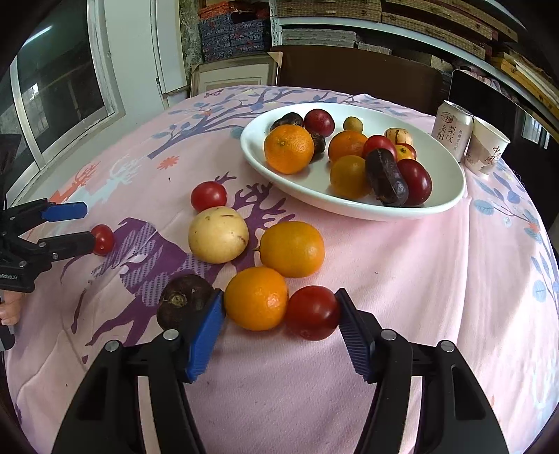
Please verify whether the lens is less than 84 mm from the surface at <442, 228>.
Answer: no
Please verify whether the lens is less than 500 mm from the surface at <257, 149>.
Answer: yes
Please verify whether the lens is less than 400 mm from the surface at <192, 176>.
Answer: yes
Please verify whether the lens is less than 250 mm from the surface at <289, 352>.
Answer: yes
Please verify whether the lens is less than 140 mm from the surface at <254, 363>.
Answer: yes
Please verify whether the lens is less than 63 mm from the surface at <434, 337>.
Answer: no
